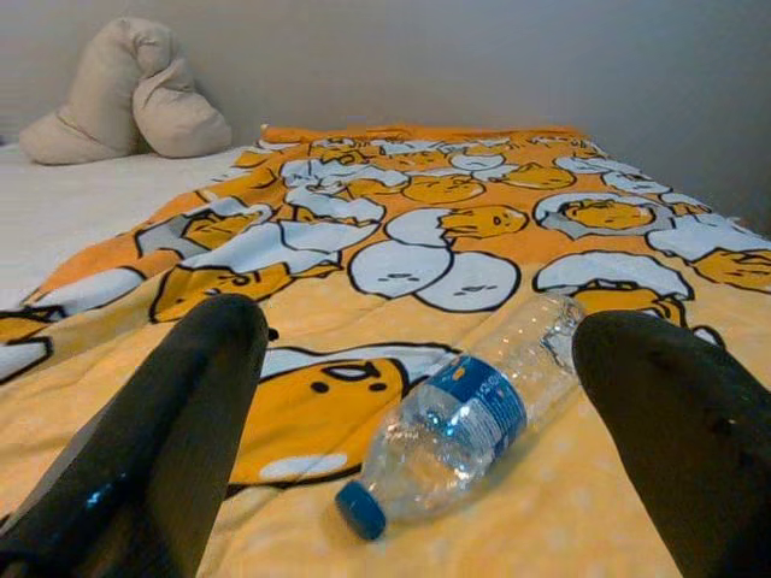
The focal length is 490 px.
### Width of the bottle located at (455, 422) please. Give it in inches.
Roughly 2.2 inches.

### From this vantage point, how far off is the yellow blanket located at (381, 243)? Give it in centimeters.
60.4 centimeters.

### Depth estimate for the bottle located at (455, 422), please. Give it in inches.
Looks like 10.5 inches.

